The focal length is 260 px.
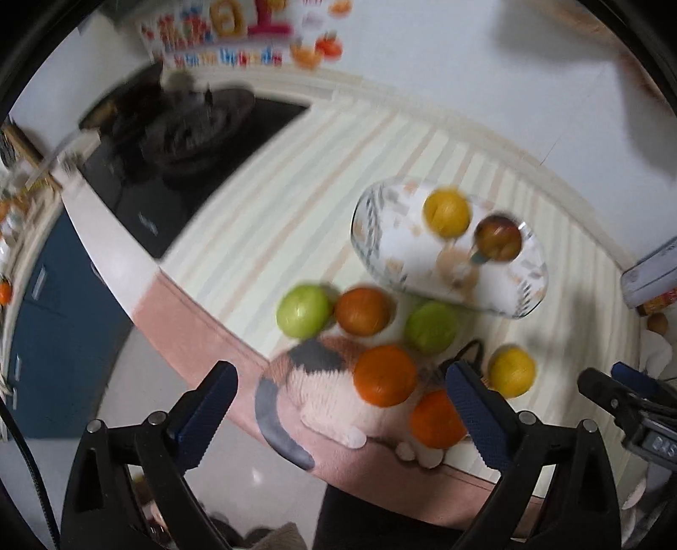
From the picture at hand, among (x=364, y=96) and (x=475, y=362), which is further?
(x=364, y=96)

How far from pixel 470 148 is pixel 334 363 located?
435 mm

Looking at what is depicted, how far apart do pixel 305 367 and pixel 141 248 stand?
1.077 ft

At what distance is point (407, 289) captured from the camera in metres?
0.277

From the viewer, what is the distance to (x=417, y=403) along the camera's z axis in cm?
26.3

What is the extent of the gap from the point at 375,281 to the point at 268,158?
269 mm

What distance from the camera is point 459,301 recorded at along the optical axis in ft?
0.897

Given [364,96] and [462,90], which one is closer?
[462,90]

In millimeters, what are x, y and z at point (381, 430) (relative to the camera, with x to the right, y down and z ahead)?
(45, 157, 254)

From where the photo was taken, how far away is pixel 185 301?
303mm

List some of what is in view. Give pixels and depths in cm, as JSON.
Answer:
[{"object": "yellow lemon", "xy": [511, 371], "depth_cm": 22.7}, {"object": "oval patterned plate", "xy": [381, 237], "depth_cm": 31.9}, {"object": "reddish apple", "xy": [498, 242], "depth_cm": 26.3}, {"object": "yellow fruit", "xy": [447, 212], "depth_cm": 27.1}, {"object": "black gas stove", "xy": [178, 127], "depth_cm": 39.3}]

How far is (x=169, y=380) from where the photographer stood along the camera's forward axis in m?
0.996

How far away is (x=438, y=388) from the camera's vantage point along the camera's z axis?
0.268 m

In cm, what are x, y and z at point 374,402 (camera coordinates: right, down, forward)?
(3.3, 11.1, 23.3)

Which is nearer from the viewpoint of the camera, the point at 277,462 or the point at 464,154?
the point at 464,154

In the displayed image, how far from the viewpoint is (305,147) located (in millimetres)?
384

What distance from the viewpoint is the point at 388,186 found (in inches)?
12.80

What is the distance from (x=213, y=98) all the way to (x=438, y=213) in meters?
0.530
